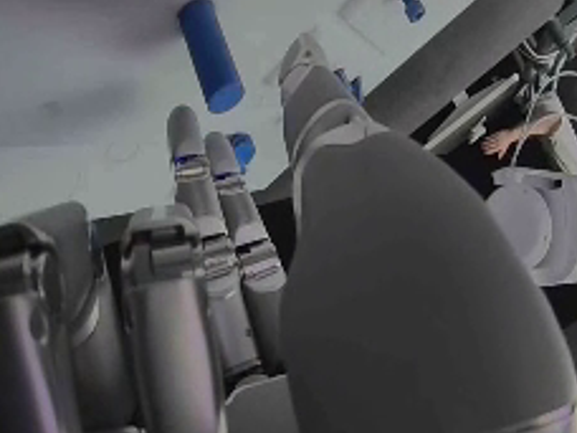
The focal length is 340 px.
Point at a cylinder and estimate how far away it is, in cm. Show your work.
Pixel: (221, 82)
Edges: (191, 3), (230, 108)
Size in pixels = √((230 - 191)² + (108 - 3)²) = 112 px
Real size ≈ 4.2 cm
Depth = focal length × real size / size in pixels = 340 × 4.2 / 112 = 12.8 cm
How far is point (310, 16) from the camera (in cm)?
20.2
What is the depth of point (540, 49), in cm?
118.1
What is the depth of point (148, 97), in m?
0.17
